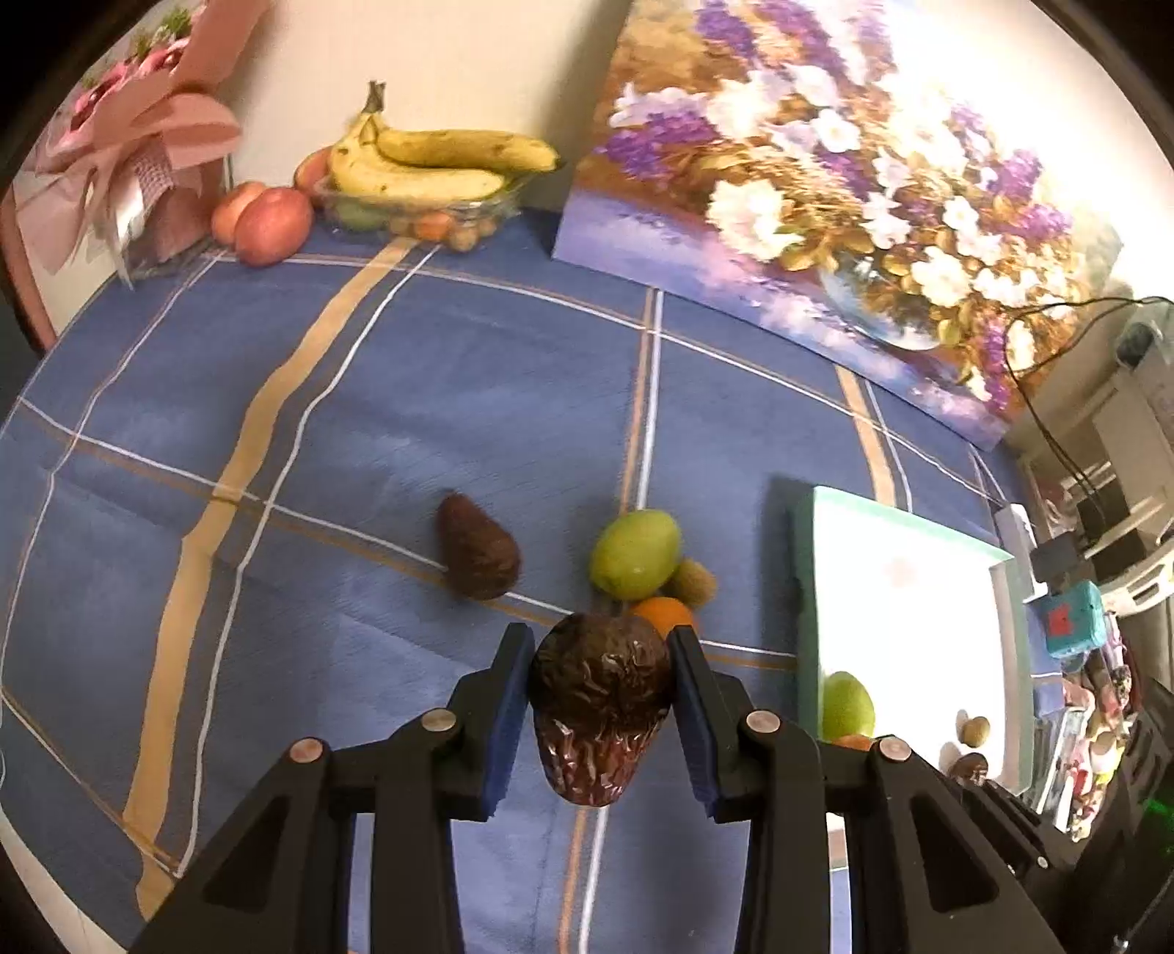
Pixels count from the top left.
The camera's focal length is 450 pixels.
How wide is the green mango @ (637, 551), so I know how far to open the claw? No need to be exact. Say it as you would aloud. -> four centimetres
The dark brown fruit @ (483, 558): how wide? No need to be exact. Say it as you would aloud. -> three centimetres
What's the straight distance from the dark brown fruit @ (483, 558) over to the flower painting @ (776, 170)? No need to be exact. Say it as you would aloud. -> thirty-six centimetres
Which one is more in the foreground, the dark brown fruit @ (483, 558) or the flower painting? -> the dark brown fruit
